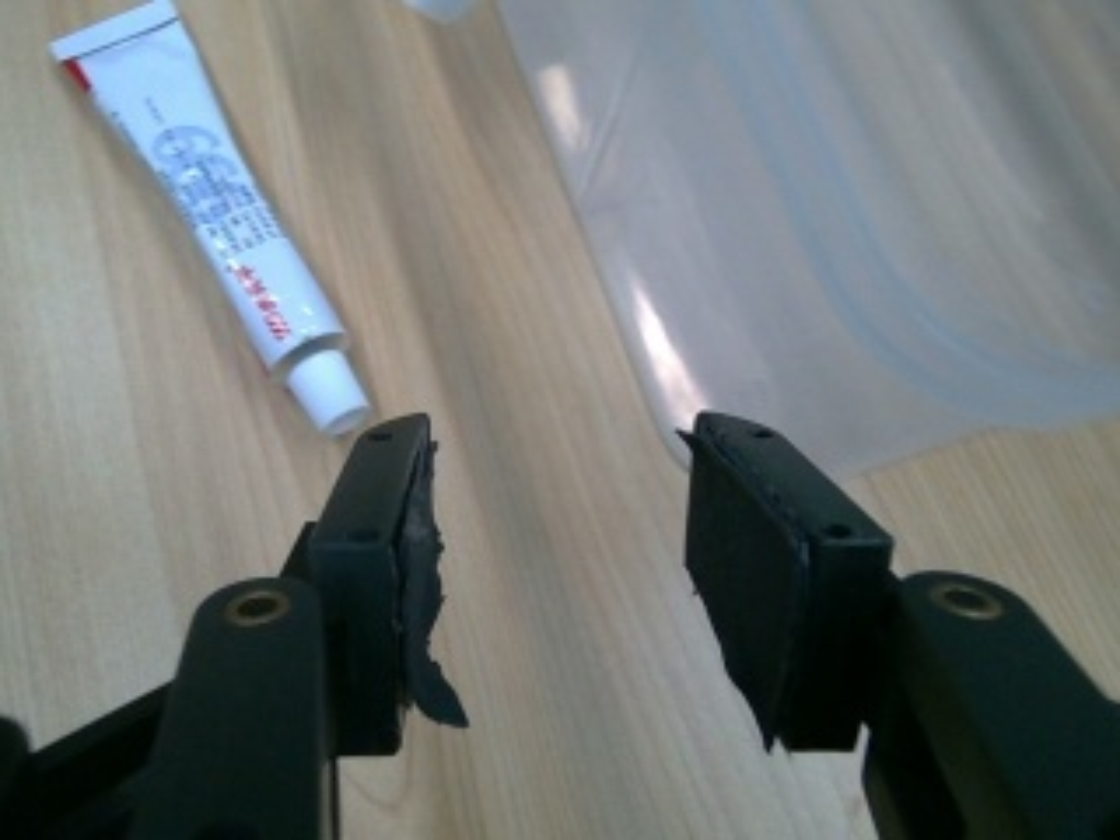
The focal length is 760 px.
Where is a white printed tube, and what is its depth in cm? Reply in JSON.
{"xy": [131, 61], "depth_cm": 20.4}
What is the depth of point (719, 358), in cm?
20.9
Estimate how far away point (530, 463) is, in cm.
19.3
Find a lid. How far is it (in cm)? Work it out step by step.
Pixel: (323, 383)
Opposite edges: (309, 357), (345, 429)
Size in pixels = √((345 − 309)² + (429 − 357)²) = 80 px
Real size ≈ 1.9 cm
Distance = focal length × real size ÷ size in pixels = 760 × 1.9 ÷ 80 = 18.1 cm
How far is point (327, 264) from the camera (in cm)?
20.2
